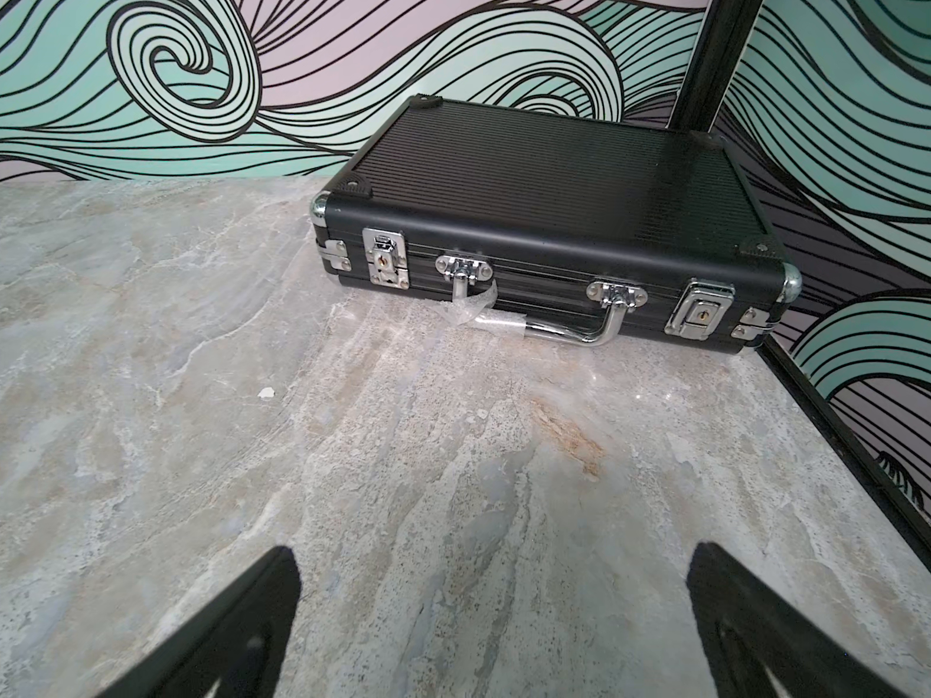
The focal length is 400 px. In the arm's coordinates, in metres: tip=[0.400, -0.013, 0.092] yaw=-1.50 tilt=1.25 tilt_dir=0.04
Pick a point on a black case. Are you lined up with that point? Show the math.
Black case: pixel (574, 200)
Going straight down, the gripper lands at: (461, 646)
Offset right in the image ≈ 0.063 m
Offset up in the image ≈ 0.224 m
Image right, in the arm's axes = (cos(yaw), sin(yaw)) = (cos(-1.50), sin(-1.50)) = (0.071, -0.997)
Image up, in the arm's axes = (-sin(yaw), cos(yaw)) = (0.997, 0.071)
Move = offset right × image right + offset up × image up = 0.063 × (0.071, -0.997) + 0.224 × (0.997, 0.071) = (0.228, -0.047) m
Target = tip + move = (0.400, -0.013) + (0.228, -0.047) = (0.628, -0.060) m
Length of the move = √(0.228² + (-0.047)²) = 0.233 m
Lined up (within 0.02 m)? 0.233 ≥ 0.02, so no
